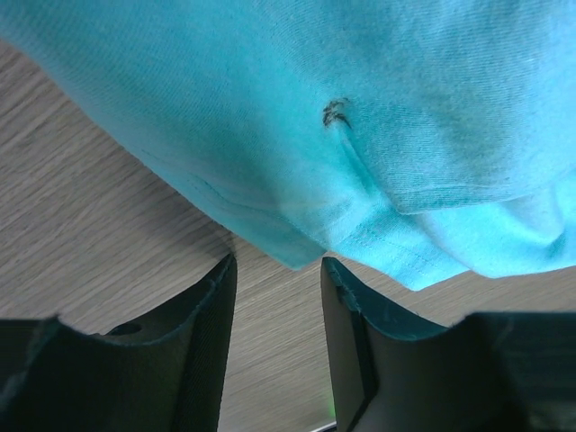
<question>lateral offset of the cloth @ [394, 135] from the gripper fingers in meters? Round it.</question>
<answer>Right by 0.03 m.</answer>
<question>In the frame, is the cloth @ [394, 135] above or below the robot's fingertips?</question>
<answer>Above.</answer>
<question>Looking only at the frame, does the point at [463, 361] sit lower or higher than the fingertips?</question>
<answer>Lower.</answer>
